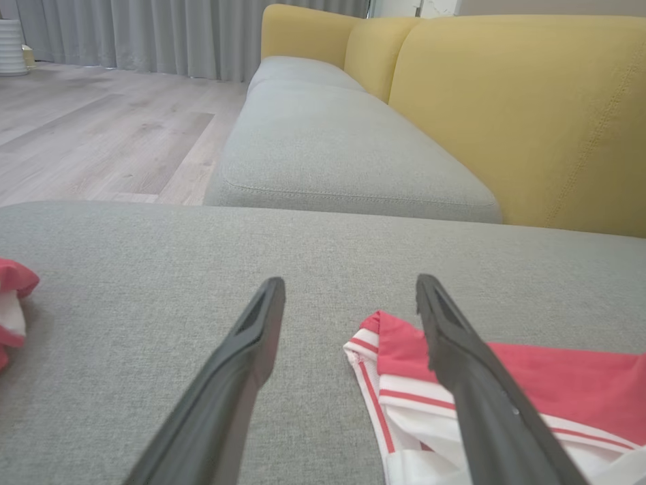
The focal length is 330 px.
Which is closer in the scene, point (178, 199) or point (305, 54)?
point (178, 199)

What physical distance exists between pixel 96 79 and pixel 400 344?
11.103ft

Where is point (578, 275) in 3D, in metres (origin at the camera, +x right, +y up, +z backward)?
(0.273, -0.035, -0.330)

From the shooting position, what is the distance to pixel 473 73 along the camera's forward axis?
837 mm

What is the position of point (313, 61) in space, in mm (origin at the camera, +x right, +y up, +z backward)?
(-65, 1232, -2320)

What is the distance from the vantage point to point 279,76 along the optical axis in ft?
5.108

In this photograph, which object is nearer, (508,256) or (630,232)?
(508,256)

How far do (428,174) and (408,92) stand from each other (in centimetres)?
79.3

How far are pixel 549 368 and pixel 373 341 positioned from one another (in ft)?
0.398

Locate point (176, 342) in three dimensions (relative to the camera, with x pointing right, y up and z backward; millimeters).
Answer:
(-93, -64, -215)

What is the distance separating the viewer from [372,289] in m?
0.275

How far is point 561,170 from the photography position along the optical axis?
1.841 ft

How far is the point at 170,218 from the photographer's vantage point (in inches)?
14.35

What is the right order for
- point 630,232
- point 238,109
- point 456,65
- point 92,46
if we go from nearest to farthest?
point 630,232 → point 456,65 → point 238,109 → point 92,46

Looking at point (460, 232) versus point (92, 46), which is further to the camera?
point (92, 46)

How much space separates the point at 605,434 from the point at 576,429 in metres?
0.016

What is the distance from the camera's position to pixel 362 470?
160 millimetres

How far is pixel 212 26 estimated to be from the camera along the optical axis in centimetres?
316.4

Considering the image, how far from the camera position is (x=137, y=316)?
0.762 ft

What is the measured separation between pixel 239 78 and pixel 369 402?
3.740m

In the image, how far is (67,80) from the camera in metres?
2.564

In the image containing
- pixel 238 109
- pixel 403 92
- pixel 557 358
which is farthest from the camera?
pixel 238 109

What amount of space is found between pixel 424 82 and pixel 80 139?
4.958 ft
